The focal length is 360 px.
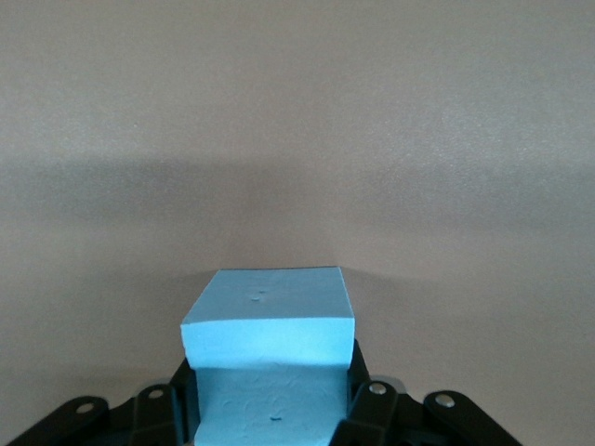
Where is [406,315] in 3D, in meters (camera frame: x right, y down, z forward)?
(0.054, 0.046, 0.183)

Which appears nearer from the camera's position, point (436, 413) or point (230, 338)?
point (436, 413)

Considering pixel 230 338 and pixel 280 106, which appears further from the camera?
pixel 280 106

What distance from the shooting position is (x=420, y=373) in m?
0.19

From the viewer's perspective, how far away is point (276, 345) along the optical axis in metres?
0.12

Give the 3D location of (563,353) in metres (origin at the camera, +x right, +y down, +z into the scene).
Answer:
(0.137, 0.067, 0.185)

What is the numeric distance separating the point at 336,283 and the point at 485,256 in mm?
80

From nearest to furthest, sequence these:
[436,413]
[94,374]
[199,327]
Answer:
[436,413] → [199,327] → [94,374]

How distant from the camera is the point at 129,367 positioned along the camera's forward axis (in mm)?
189

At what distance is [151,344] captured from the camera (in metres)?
0.19

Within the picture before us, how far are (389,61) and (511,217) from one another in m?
0.10

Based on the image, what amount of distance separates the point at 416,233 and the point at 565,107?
9.0 cm

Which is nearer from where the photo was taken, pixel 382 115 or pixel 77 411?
pixel 77 411

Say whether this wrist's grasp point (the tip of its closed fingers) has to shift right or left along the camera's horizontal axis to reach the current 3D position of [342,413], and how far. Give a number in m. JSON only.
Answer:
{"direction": "right", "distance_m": 0.026}

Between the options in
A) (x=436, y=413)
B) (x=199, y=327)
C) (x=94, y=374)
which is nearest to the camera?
(x=436, y=413)

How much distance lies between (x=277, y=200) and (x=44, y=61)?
4.96 inches

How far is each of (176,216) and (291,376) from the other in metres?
0.10

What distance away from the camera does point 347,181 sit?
6.79 inches

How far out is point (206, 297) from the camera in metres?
0.14

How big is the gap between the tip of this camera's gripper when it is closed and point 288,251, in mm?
49

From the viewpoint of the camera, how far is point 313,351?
12.4 cm

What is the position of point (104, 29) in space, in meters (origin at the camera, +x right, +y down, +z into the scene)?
(-0.089, -0.090, 0.163)

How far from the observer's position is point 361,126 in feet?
0.55

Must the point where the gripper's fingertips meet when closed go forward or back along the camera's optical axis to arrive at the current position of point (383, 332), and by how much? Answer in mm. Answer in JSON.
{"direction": "forward", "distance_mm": 21}

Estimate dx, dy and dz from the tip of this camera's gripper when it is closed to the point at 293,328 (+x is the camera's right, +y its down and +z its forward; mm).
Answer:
(9, -24, -42)

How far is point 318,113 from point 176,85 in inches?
2.66

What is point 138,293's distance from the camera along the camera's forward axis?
18.3 cm
